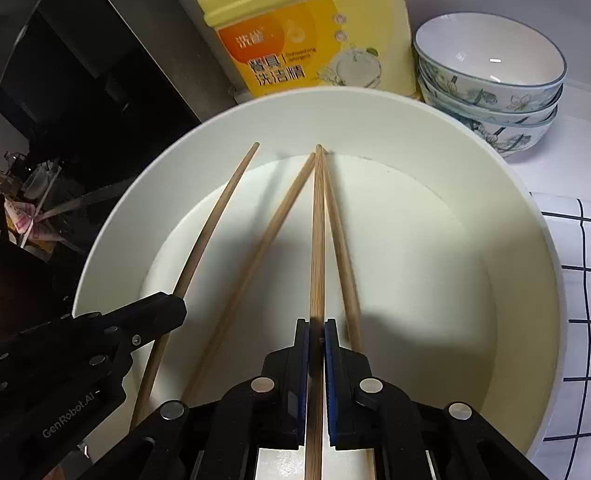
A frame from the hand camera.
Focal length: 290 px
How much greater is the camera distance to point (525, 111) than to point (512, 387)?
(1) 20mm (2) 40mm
2
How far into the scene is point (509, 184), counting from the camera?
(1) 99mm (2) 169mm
1
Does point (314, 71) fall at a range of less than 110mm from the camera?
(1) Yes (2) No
2
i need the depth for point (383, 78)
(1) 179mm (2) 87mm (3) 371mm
1
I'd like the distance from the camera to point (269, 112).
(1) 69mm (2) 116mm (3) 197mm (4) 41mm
3
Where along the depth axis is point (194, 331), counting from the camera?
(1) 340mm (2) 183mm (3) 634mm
2
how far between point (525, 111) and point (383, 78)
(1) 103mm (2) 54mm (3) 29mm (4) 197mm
1
